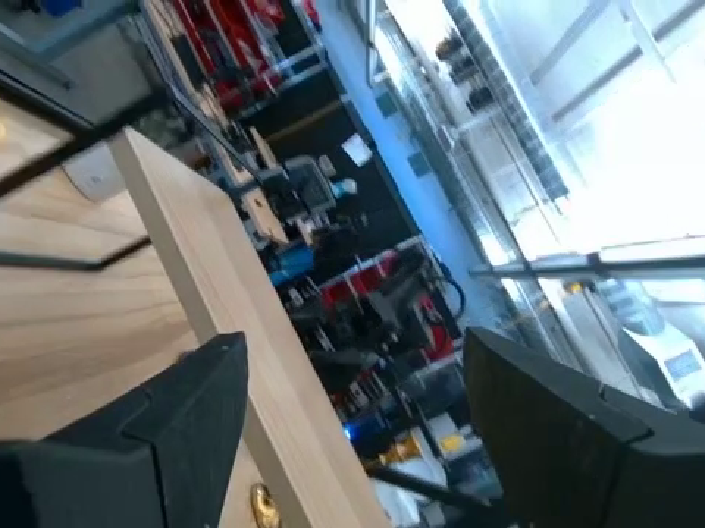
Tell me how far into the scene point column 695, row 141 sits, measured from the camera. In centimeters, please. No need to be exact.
269
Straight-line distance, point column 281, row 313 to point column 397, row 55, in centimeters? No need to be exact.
456
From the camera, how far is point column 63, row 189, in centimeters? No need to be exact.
45
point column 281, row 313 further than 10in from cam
yes
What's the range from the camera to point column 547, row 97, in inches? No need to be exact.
148
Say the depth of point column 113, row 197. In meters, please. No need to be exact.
0.51
